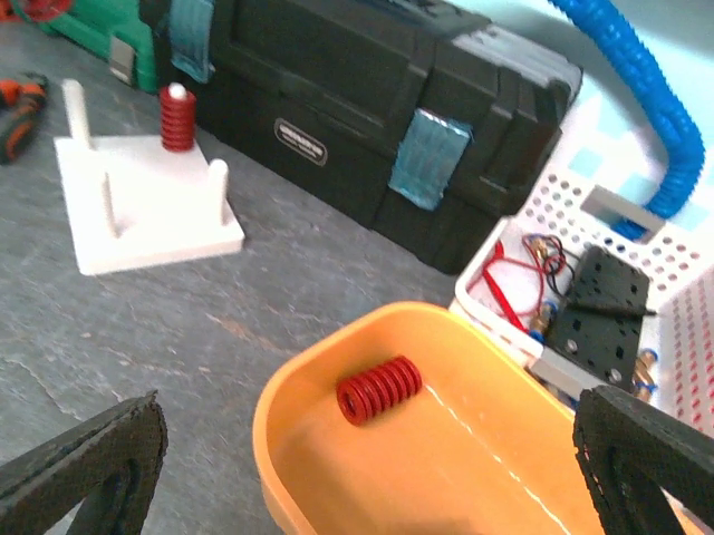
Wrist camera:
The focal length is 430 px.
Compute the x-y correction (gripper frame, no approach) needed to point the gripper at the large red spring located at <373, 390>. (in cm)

Shift 0.8 cm to the right and 11.7 cm down.

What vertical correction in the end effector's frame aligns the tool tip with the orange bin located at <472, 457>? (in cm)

The gripper's vertical error to the orange bin located at <472, 457>, expressed in its own frame, is 16.7 cm down.

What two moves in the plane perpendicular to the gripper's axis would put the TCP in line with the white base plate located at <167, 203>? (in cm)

The in-plane displacement from the gripper axis to the white base plate located at <167, 203> amounts to 16.0 cm to the left and 4.2 cm down.

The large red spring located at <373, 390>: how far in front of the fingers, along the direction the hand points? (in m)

0.134 m.

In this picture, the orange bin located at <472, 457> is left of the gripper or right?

Right.

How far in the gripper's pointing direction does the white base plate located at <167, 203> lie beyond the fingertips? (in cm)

26.8 cm from the fingertips.

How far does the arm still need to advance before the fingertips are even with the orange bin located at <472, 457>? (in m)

That'd be 0.126 m.

